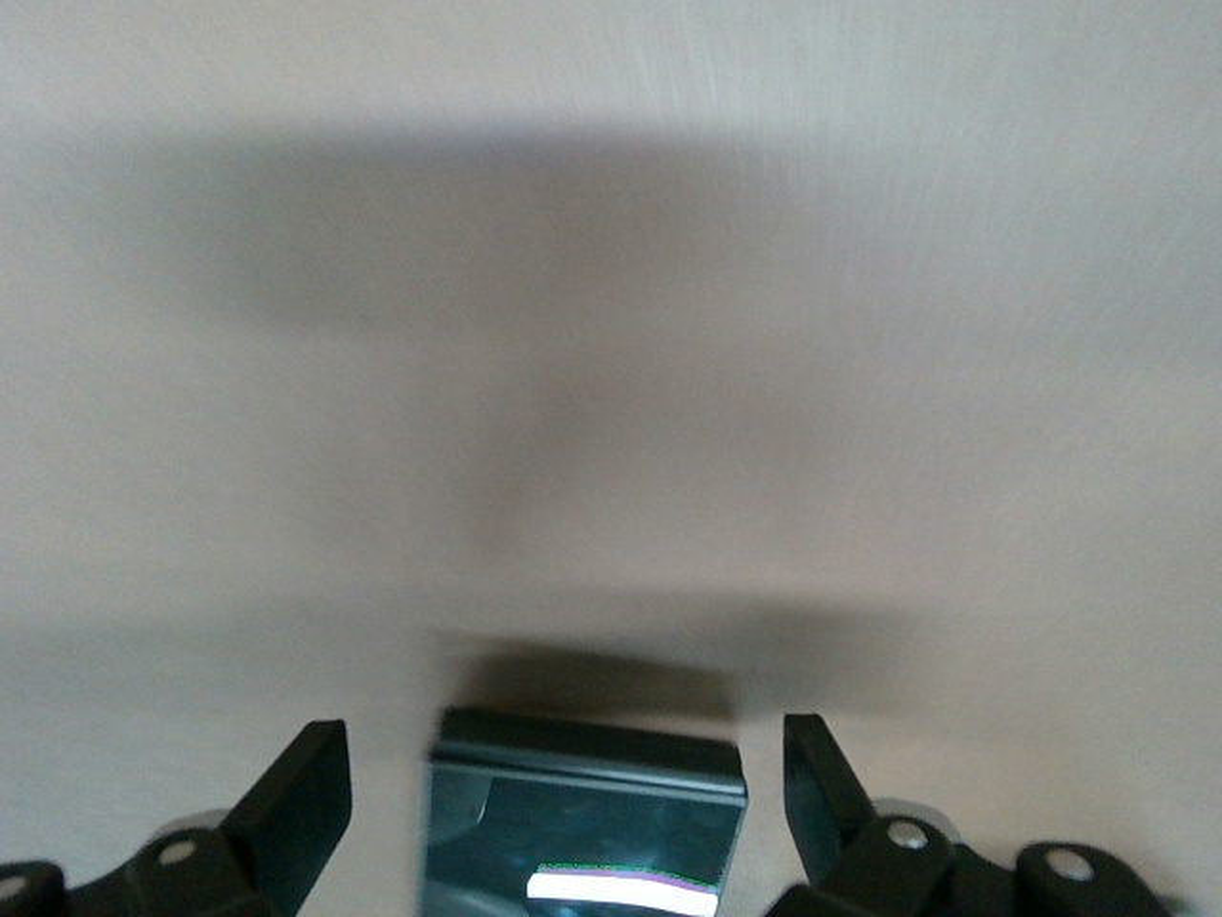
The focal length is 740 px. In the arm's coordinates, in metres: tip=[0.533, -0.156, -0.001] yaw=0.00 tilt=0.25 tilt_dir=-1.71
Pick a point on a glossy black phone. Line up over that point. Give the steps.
Glossy black phone: at (583, 822)
Spot straight below the gripper: (567, 730)
Offset right in the picture: about 0.005 m
Offset up in the picture: about -0.009 m
Picture right, in the arm's axes = (cos(yaw), sin(yaw)) = (cos(0.00), sin(0.00)) = (1.000, 0.000)
Picture up, in the arm's axes = (-sin(yaw), cos(yaw)) = (0.000, 1.000)
Move = offset right * picture right + offset up * picture up = 0.005 * (1.000, 0.000) + (-0.009) * (0.000, 1.000) = (0.005, -0.009) m
Target = tip + move = (0.533, -0.156) + (0.005, -0.009) = (0.538, -0.165) m
Length of the move = sqrt(0.005^2 + (-0.009)^2) = 0.010 m
Lined up already (within 0.02 m)? 0.010 < 0.02, so yes
